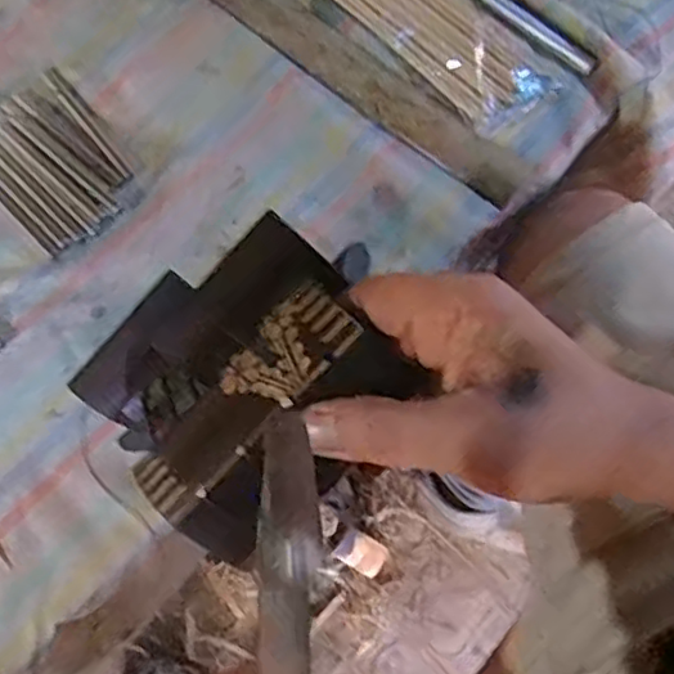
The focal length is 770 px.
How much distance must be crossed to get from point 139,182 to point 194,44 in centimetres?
11.0

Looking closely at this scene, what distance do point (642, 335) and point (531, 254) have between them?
81 mm

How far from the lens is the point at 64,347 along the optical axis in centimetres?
45.2

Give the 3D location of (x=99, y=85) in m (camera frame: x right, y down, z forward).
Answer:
(-0.157, -0.167, 0.503)

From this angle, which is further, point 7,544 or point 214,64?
point 214,64

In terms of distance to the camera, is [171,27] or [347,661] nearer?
[171,27]

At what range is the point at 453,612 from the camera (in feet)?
3.039

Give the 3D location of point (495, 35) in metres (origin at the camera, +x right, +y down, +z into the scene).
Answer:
(0.108, -0.206, 0.526)

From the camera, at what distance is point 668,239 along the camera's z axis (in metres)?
0.445

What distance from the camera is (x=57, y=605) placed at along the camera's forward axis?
40.8 cm

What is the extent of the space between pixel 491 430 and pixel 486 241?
0.812 feet

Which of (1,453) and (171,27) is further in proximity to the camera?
(171,27)

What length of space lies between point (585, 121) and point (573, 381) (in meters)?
0.317

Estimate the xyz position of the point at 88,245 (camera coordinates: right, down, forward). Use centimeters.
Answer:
(-15.5, -5.7, 47.3)

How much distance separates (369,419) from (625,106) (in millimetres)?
361

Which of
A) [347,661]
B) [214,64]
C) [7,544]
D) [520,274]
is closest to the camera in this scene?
[7,544]

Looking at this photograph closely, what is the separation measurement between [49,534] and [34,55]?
31.3 centimetres

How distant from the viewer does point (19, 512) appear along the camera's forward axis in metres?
0.422

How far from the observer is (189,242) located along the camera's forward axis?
1.562 ft

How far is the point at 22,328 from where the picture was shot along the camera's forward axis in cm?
45.5

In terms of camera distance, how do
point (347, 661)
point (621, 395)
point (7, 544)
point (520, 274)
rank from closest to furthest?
point (621, 395)
point (7, 544)
point (520, 274)
point (347, 661)

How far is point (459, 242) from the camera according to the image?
1.586 feet

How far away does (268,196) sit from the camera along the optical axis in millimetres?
490
